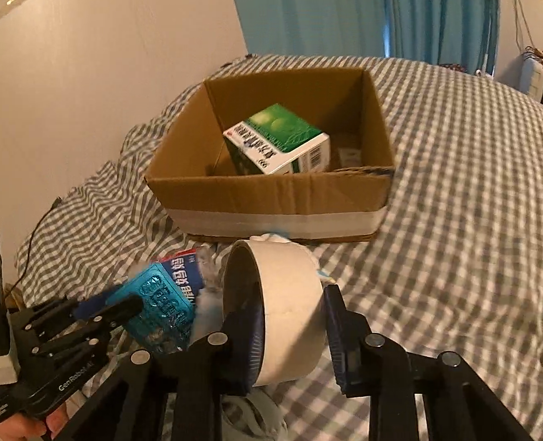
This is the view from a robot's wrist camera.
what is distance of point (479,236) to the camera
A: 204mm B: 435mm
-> A
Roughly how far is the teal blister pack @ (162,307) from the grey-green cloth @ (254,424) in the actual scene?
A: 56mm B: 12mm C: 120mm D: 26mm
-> C
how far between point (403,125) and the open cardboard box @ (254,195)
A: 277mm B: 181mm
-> A
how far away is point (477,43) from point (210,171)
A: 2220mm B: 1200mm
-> A
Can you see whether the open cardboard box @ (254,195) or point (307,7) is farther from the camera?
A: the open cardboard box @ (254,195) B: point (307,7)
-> B
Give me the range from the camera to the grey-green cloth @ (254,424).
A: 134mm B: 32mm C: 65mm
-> A
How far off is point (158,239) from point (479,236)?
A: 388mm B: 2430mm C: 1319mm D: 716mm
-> A
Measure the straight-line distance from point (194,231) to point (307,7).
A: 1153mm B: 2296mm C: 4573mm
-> A
